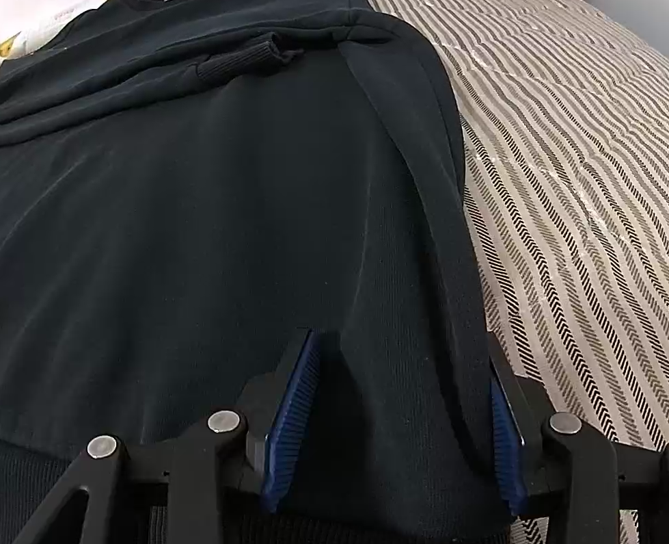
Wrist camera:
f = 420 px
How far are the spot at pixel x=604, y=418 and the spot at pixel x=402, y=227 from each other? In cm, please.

9 cm

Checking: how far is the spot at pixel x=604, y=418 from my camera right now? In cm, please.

11 cm

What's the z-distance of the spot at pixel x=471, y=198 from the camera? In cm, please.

17 cm

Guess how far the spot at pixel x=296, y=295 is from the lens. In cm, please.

14 cm

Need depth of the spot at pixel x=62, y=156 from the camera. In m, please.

0.22 m

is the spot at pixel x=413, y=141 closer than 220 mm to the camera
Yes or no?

yes

